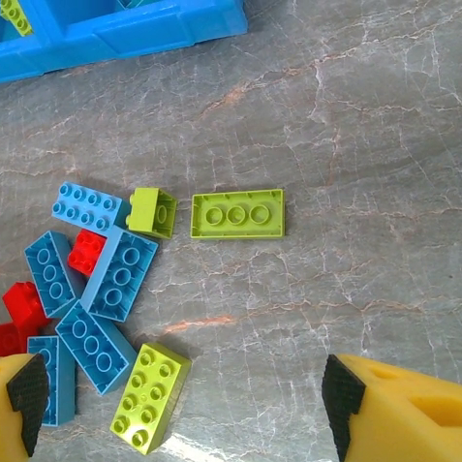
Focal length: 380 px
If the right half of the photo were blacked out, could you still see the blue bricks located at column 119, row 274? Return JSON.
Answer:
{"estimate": "yes"}
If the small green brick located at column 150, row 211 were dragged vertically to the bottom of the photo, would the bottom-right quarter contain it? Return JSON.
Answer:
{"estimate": "no"}
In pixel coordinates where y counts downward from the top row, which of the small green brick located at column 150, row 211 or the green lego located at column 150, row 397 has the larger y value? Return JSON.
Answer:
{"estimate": "the green lego"}
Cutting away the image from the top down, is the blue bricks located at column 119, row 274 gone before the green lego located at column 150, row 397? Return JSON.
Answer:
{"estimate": "yes"}
